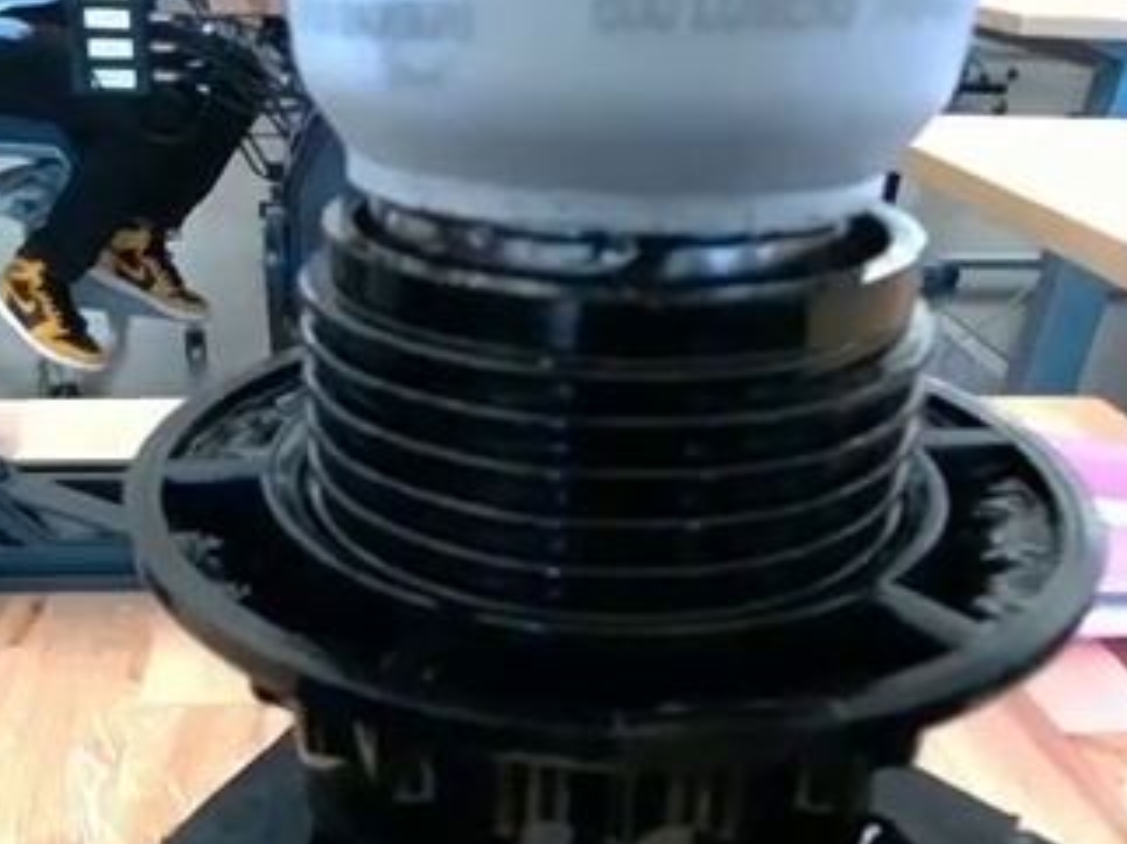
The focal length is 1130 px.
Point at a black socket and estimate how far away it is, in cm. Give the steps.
Position in the image: (607, 450)
Endpoints: (307, 306), (896, 763)
Apparent span = √((896 - 307)² + (763 - 306)²) = 745 px
Physical span ≈ 4.4 cm
Depth = focal length · physical span / apparent span = 1130 · 4.4 / 745 = 6.7 cm
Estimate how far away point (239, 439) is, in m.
0.08
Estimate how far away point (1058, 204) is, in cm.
70.6
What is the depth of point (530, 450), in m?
0.06
